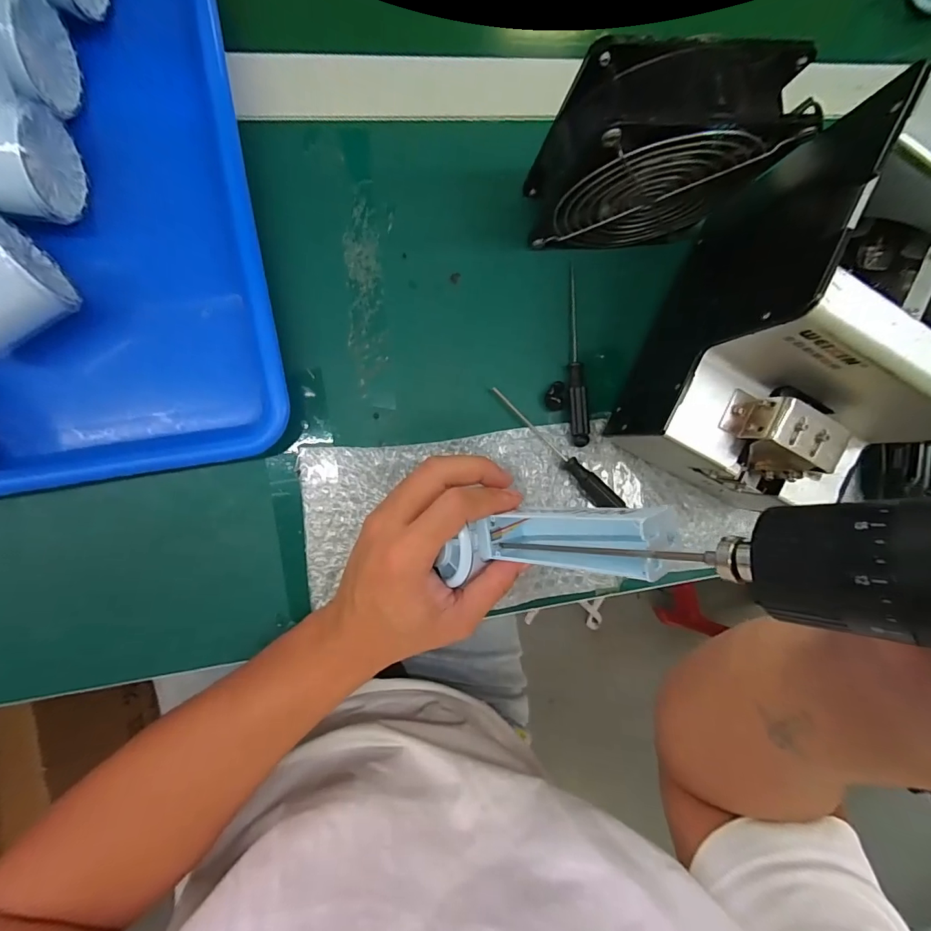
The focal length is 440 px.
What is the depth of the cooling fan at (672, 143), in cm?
26.0
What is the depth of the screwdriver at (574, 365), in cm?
31.2
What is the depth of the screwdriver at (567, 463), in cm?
31.2
